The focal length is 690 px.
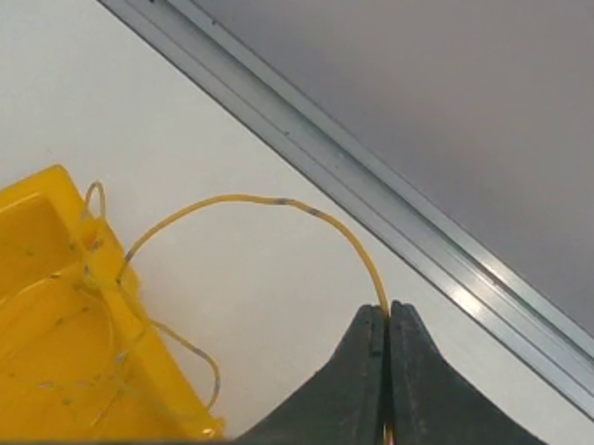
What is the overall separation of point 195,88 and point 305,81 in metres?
0.068

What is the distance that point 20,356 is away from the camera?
31.6 centimetres

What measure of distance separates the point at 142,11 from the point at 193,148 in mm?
104

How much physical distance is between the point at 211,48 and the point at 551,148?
217 millimetres

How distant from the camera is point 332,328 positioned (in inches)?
13.10

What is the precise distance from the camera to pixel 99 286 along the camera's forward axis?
0.847 feet

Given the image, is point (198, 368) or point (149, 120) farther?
point (149, 120)

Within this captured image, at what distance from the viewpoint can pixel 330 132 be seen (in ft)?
1.340

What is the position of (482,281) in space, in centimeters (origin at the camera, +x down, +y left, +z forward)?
(3.3, -10.3, 36.9)

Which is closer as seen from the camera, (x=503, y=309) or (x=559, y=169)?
(x=559, y=169)

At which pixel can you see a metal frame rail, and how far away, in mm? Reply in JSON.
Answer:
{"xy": [358, 184], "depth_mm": 387}

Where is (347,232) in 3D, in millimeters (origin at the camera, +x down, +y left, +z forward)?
(5, -26, 350)

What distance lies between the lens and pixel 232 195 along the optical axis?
0.354m

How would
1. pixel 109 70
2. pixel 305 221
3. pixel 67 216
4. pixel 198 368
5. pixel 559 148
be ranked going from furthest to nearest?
1. pixel 109 70
2. pixel 305 221
3. pixel 198 368
4. pixel 559 148
5. pixel 67 216

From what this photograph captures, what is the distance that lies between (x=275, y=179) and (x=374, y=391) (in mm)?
269

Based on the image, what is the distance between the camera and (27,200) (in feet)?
0.873

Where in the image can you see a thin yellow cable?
[239, 198]

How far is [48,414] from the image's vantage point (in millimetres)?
308

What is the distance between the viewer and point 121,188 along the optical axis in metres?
0.354
